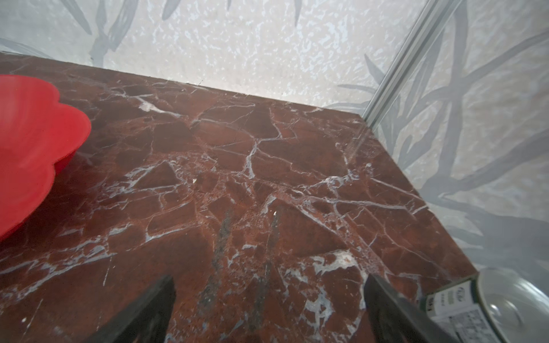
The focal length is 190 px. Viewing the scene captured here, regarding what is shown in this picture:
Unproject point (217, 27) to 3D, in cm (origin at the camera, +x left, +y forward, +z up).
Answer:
(9.2, 36.0, 25.3)

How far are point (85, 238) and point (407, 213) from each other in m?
0.372

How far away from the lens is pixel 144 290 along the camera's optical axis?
15.1 centimetres

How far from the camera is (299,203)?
245 millimetres

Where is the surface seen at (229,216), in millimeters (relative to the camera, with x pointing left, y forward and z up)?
(41, 211, -45)

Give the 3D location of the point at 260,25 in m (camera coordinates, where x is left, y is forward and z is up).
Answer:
(0.013, 0.363, 0.259)

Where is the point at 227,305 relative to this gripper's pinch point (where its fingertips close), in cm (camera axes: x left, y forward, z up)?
(3.1, 6.2, -5.0)

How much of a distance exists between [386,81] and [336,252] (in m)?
0.405

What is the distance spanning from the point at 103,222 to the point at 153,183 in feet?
0.180

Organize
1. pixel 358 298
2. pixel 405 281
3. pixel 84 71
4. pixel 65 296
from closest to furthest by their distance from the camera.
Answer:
pixel 65 296
pixel 358 298
pixel 405 281
pixel 84 71

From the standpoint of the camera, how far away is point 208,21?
13.86 inches

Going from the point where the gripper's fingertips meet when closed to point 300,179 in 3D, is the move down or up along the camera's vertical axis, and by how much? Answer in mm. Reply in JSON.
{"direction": "up", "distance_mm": 41}

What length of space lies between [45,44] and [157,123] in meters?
0.294

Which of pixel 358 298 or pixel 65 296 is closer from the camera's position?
pixel 65 296

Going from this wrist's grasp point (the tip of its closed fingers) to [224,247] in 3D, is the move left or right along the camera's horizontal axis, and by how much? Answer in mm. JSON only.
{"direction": "left", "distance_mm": 41}

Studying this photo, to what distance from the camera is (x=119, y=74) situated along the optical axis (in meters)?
0.354

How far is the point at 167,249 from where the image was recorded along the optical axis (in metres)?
0.175

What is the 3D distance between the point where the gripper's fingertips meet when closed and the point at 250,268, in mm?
93

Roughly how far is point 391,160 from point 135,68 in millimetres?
528

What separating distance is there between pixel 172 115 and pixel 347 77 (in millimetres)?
376

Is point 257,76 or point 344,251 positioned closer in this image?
point 344,251

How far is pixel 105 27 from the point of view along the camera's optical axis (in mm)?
346

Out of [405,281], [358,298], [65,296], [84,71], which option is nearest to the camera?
[65,296]

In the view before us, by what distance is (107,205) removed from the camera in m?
0.188

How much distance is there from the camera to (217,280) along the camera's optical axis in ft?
0.548

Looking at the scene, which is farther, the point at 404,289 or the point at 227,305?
the point at 404,289

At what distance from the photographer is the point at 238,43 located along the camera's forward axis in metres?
0.379
